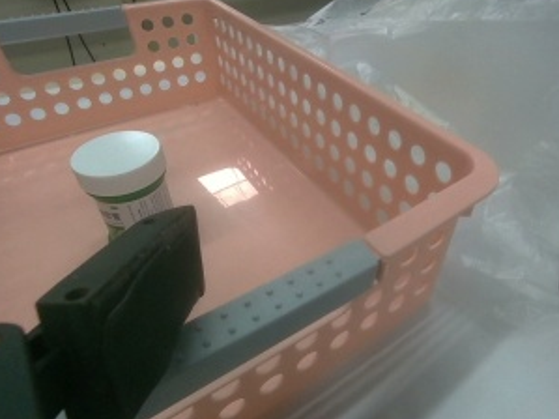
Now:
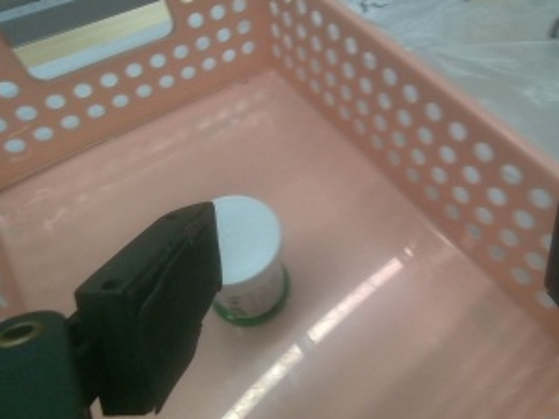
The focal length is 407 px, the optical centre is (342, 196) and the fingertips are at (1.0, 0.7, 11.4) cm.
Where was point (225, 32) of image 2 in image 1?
[179, 60]
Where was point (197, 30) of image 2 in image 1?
[155, 55]
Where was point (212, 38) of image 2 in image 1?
[168, 63]
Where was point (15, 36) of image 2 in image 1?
[5, 38]
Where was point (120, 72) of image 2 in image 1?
[86, 78]
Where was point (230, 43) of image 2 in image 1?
[184, 70]
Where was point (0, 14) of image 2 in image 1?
out of view
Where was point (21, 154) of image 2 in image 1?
out of view
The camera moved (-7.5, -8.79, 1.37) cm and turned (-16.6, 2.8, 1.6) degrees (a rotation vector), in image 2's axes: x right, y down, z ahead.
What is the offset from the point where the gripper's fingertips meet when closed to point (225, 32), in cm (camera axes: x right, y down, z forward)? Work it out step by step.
Match in image 1: (179, 60)
Lens distortion: small
With the camera's turn undone = (179, 60) rotated by (16.6, -2.8, -1.6) degrees = (121, -89)
Disparity in y = -89 - 32 = -121 px
Pixels from centre = -89 - 196 = -285 px
Depth = (focal length * move down - pixels from centre * move ahead) / disparity = (407 * (-8.79) - (-285) * 1.37) / (-121) = (-3577.53 - (-390.45)) / (-121) = -3187.08 / (-121) = 26.3 cm
Right of the camera = (x - centre x) * depth / focal length = (225 - 342) * 26.3 / 407 = -7.6 cm
Down from the camera = (y - centre y) * depth / focal length = (32 - 196) * 26.3 / 407 = -10.6 cm
From the fingertips = (right, down, depth) - fingertips = (-7.6, -10.6, 26.3) - (1.0, 0.7, 11.4) = (-8.6, -11.3, 14.9) cm
Would closing now pinch that exact spot? no
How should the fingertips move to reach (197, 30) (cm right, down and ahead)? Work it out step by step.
Match in image 1: (155, 55)
Lens distortion: small
With the camera's turn undone = (155, 55) rotated by (16.6, -2.8, -1.6) degrees = (90, -96)
Disparity in y = -96 - 30 = -126 px
Pixels from centre = -96 - 196 = -292 px
Depth = (focal length * move down - pixels from centre * move ahead) / disparity = (407 * (-8.79) - (-292) * 1.37) / (-126) = (-3577.53 - (-400.04)) / (-126) = -3177.49 / (-126) = 25.2 cm
Right of the camera = (x - centre x) * depth / focal length = (197 - 342) * 25.2 / 407 = -9.0 cm
Down from the camera = (y - centre y) * depth / focal length = (30 - 196) * 25.2 / 407 = -10.3 cm
From the fingertips = (right, down, depth) - fingertips = (-9.0, -10.3, 25.2) - (1.0, 0.7, 11.4) = (-10.0, -11.0, 13.8) cm
Would closing now pinch that exact spot? no
